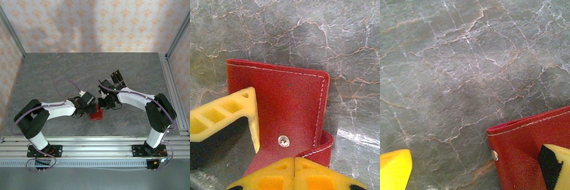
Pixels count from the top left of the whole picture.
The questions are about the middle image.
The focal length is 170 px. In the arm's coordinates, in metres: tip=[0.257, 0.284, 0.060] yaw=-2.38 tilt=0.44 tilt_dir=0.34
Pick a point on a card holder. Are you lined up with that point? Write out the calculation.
Card holder: at (284, 95)
Going straight down, the gripper lands at: (313, 139)
Offset right in the image ≈ -0.021 m
Offset up in the image ≈ 0.031 m
Image right, in the arm's axes = (cos(yaw), sin(yaw)) = (cos(-2.38), sin(-2.38)) = (-0.724, -0.690)
Image up, in the arm's axes = (-sin(yaw), cos(yaw)) = (0.690, -0.724)
Move = offset right × image right + offset up × image up = -0.021 × (-0.724, -0.690) + 0.031 × (0.690, -0.724) = (0.037, -0.008) m
Goal = tip + move = (0.257, 0.284) + (0.037, -0.008) = (0.294, 0.276) m
Length of the move = √(0.037² + (-0.008)²) = 0.038 m
Lined up (within 0.02 m)? 0.038 ≥ 0.02, so no
